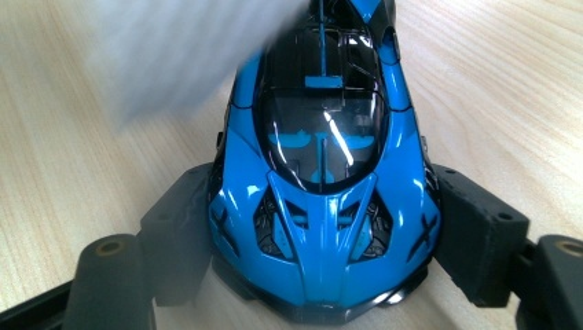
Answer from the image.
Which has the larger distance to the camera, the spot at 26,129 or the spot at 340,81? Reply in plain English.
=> The spot at 26,129 sits farther back.
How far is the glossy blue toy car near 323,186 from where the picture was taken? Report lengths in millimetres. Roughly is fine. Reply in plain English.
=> Roughly 77mm from the viewpoint.
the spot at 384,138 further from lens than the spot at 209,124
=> No.
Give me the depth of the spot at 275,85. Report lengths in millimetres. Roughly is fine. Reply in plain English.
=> It's 87mm away.
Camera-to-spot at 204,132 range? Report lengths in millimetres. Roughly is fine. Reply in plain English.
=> Close to 126mm.
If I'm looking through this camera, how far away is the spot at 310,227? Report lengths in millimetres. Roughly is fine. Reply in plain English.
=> 73mm from the camera.
